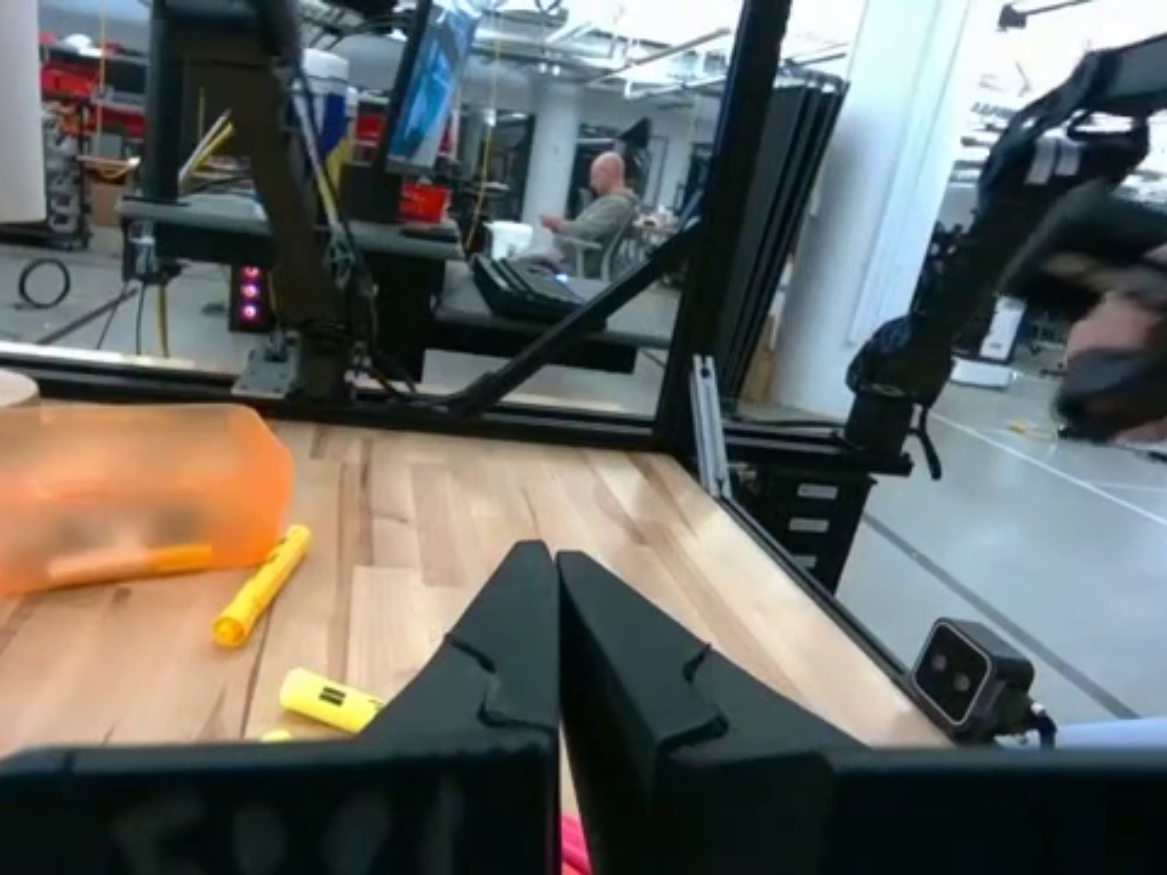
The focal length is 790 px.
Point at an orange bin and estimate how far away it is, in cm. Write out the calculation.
Pixel: (91, 494)
Edges: (109, 406), (123, 577)
Size in the image = √((123 - 109)² + (577 - 406)²) = 172 px
Physical size ≈ 9.7 cm
Distance from the camera = focal length · physical size / size in the image = 790 · 9.7 / 172 = 44.6 cm
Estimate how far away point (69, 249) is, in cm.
369.8
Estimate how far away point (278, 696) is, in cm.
36.5
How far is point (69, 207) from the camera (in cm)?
361.3
